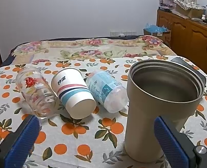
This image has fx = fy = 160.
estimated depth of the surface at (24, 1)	1.74 m.
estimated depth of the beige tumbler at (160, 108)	0.14 m.
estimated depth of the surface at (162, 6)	2.07 m.
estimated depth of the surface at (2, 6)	1.69 m.
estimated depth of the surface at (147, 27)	2.06 m.
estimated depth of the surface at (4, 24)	1.84 m.
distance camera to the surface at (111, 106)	0.29 m.
